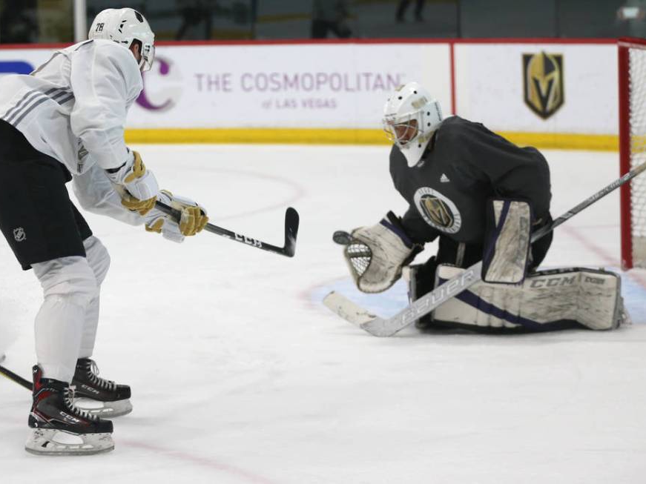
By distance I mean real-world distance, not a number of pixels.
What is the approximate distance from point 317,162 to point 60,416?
34.7 ft

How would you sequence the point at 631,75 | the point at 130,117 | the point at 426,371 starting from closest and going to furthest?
1. the point at 426,371
2. the point at 631,75
3. the point at 130,117

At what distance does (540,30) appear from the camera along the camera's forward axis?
85.6 ft

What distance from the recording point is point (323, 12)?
21.6 metres

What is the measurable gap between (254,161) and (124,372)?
913 cm

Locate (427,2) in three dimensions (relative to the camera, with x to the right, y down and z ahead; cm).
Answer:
(118, -271, 2723)

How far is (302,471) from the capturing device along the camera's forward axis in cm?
487

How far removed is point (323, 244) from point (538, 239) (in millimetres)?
3199

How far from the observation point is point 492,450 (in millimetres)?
5124

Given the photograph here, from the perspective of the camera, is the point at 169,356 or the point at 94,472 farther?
the point at 169,356

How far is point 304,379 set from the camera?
647 centimetres

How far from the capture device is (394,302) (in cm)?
843

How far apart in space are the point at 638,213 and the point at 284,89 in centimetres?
605

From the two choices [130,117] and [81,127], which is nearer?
[81,127]

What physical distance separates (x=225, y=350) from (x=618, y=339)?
3.83 ft

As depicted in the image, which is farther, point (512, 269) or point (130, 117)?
point (130, 117)

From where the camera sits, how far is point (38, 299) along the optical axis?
8579 millimetres

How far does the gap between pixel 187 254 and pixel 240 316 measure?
230 centimetres

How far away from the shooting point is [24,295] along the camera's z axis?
8.63m

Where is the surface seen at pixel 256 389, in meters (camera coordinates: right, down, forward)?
(-0.17, 0.38, 6.27)

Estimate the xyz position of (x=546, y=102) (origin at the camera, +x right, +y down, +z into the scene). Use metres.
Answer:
(1.49, -0.93, 16.01)

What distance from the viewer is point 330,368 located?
22.0ft

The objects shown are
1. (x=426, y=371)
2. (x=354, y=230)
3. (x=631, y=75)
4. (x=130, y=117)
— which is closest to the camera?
(x=426, y=371)
